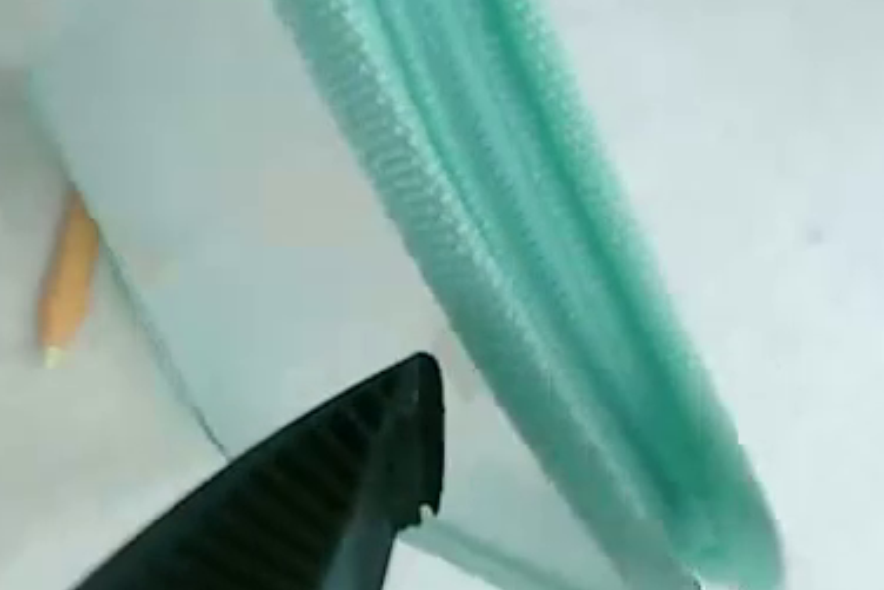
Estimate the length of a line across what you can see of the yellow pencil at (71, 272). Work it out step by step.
Real span ≈ 4.2 cm
Edge pixels: (47, 362), (88, 213)
Apparent span = sqrt((88 - 47)^2 + (362 - 213)^2) = 155 px
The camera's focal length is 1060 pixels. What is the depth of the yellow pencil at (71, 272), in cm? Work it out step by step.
Distance from the camera = focal length * real span / apparent span = 1060 * 4.2 / 155 = 28.7 cm
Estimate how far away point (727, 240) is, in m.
0.381
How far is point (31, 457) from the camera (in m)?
0.277
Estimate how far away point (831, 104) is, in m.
0.418
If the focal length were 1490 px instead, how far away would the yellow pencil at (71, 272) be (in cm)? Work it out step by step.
Distance from the camera = focal length * real span / apparent span = 1490 * 4.2 / 155 = 40.4 cm
